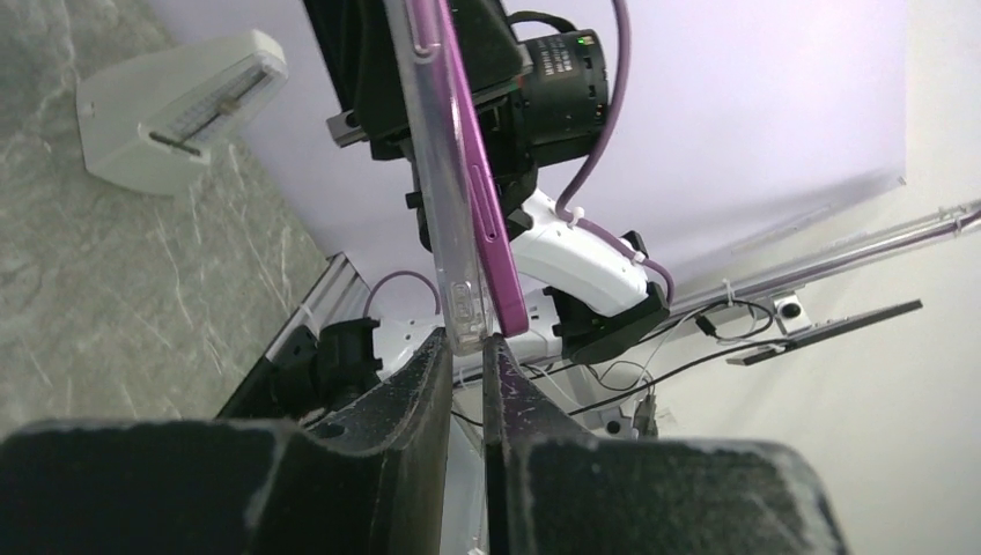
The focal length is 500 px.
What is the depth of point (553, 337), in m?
0.511
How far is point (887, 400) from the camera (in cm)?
110.3
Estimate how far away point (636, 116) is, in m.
0.709
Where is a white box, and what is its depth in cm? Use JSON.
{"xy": [174, 110], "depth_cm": 45.6}
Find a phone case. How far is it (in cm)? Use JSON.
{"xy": [434, 174], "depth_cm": 12.0}
